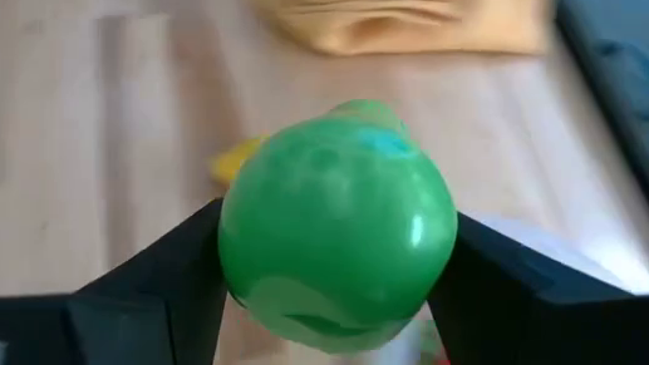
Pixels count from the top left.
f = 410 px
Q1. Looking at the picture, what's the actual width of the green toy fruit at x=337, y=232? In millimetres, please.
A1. ~48 millimetres

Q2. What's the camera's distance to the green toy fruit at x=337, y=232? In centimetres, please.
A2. ~7 centimetres

